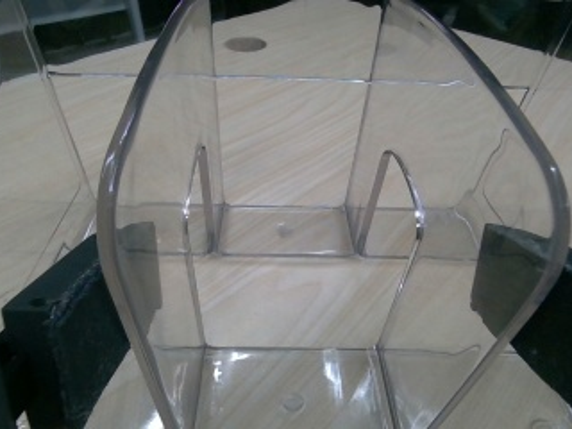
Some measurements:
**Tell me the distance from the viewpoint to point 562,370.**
About 2.6 inches.

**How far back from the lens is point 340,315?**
The depth is 7.6 inches.

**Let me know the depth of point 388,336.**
Roughly 6.6 inches.

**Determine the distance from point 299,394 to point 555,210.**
Just about 5.2 inches.

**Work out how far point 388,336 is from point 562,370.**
Looks like 4.1 inches.

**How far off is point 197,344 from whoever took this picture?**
6.2 inches, roughly.

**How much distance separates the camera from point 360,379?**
Estimated at 6.7 inches.

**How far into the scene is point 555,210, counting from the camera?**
It's roughly 2.5 inches from the lens.

